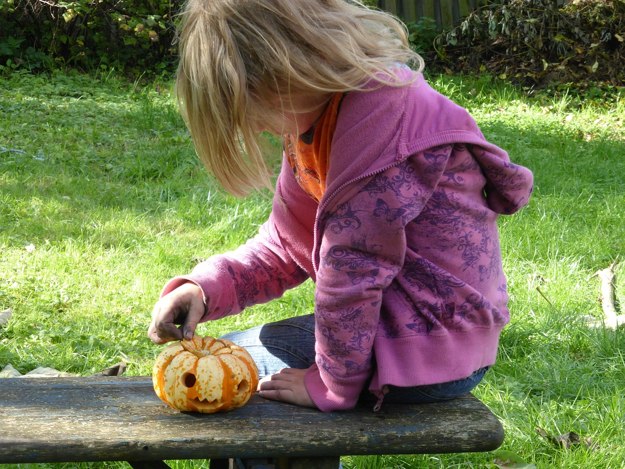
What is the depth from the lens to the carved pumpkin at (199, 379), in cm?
164.6
